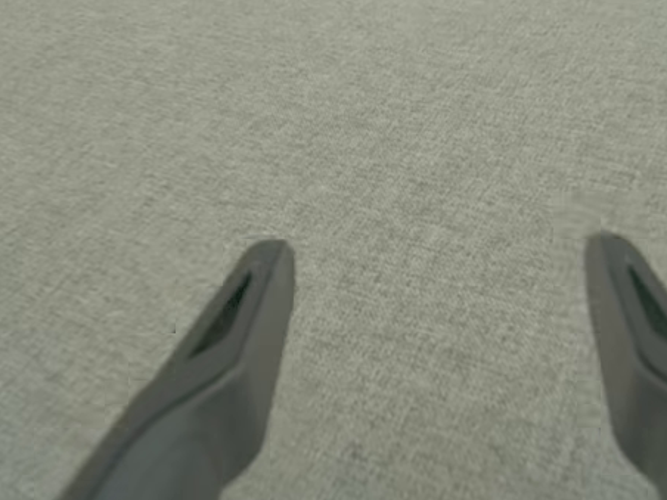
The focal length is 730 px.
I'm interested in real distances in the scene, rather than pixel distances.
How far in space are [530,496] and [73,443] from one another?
85 mm

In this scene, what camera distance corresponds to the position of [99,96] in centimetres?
23.9

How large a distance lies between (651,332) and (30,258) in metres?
0.15

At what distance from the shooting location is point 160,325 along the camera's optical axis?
163 mm

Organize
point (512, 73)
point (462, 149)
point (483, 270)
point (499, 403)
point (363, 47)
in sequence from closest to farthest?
point (499, 403)
point (483, 270)
point (462, 149)
point (512, 73)
point (363, 47)

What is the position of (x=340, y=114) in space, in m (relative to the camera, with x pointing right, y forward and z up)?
(0.002, 0.212, 0.040)

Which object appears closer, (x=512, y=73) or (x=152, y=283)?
(x=152, y=283)

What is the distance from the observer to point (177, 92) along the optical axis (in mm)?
234

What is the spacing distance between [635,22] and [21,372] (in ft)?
0.70

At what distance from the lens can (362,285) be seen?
0.16m

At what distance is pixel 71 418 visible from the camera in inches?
5.90

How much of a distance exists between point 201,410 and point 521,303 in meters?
0.09

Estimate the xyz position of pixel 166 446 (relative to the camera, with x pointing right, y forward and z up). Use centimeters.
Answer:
(-1.7, 7.7, -2.0)

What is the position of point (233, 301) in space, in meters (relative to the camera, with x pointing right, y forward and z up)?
(-0.013, 0.098, -0.007)

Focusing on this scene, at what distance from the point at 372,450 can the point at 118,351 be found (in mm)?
60

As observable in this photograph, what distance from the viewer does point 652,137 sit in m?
0.18

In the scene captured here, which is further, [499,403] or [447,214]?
[447,214]

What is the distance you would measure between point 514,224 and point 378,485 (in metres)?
0.07

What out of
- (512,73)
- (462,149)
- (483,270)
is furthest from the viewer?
(512,73)

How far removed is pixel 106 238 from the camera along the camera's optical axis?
187mm

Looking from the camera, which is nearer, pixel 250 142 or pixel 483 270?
pixel 483 270

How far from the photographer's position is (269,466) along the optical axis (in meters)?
0.14

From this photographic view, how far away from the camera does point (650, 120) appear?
19.0 centimetres
